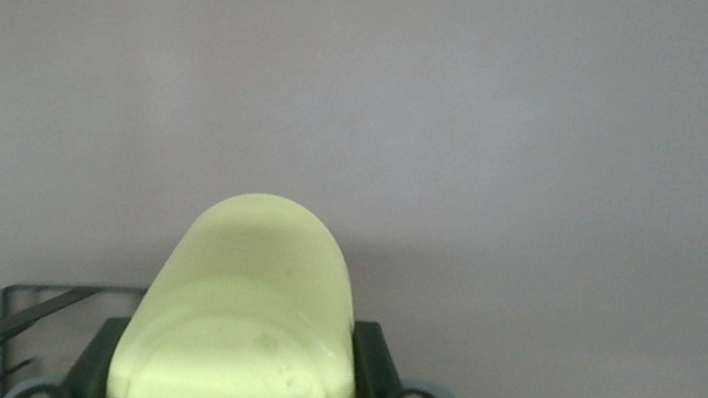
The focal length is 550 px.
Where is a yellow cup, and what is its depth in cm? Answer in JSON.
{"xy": [230, 391], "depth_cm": 11.8}
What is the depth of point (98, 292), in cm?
38.8
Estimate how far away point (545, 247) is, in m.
0.360
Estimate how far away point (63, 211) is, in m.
0.404
